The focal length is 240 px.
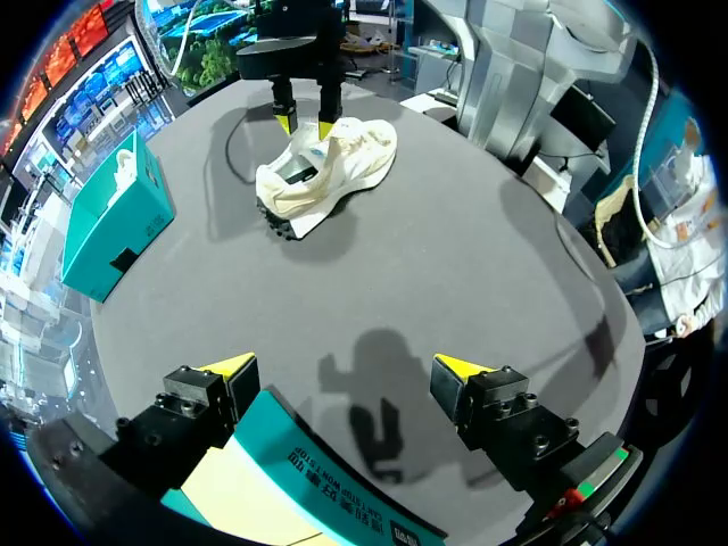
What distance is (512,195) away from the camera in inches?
15.31

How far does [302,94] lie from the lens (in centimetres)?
55.7

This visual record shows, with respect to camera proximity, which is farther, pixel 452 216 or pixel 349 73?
pixel 452 216

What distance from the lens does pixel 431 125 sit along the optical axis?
471 mm

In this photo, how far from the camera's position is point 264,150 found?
0.454 m

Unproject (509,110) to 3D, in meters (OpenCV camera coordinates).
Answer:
(0.474, -0.502, 0.508)

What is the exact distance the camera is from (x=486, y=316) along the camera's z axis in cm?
30.6

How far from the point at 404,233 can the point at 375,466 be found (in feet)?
1.104

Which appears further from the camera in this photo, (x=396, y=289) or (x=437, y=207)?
(x=437, y=207)

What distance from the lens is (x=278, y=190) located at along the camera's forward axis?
29.5 cm

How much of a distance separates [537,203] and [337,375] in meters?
0.496

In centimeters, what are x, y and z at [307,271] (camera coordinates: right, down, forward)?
(-7.0, -0.2, 34.1)

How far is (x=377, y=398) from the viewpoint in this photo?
27.2cm

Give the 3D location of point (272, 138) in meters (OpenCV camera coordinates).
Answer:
(-0.194, -0.310, 0.471)

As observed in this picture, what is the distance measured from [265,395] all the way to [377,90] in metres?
2.428

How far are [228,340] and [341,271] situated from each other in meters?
0.196

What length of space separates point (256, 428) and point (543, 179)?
3.677 ft

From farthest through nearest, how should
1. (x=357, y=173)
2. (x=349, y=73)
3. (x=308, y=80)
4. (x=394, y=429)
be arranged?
(x=308, y=80) > (x=357, y=173) > (x=394, y=429) > (x=349, y=73)

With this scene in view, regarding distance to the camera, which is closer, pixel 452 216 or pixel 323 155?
pixel 323 155

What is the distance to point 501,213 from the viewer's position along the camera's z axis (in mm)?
371

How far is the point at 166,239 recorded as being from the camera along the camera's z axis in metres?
0.376

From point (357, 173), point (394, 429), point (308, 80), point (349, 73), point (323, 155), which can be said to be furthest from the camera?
point (308, 80)

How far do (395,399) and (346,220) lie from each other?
27.0cm
